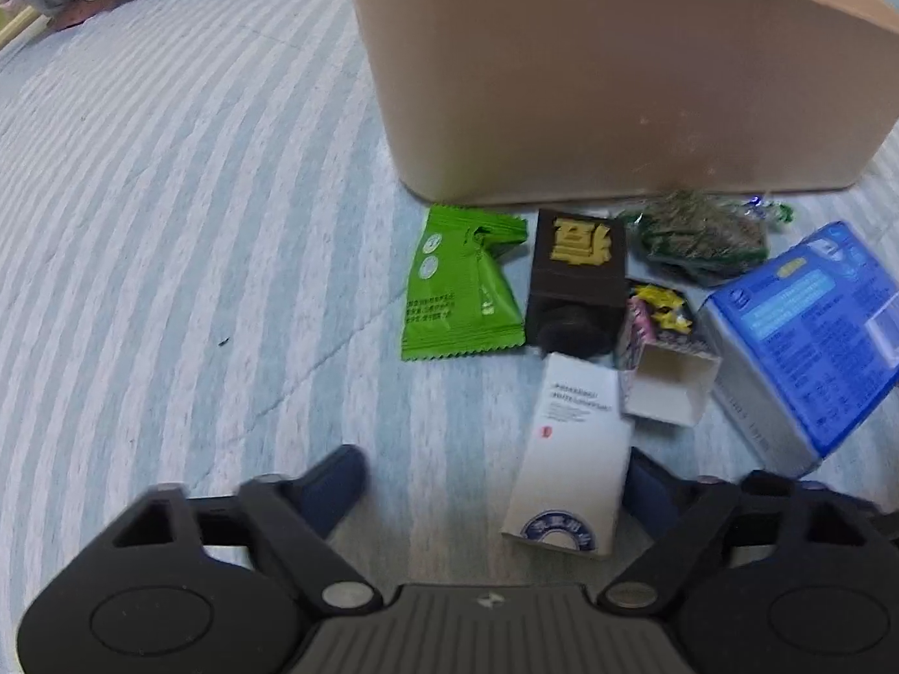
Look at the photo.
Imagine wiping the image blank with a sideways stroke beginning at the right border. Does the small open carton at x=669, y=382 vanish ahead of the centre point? yes
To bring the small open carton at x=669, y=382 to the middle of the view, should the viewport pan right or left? right
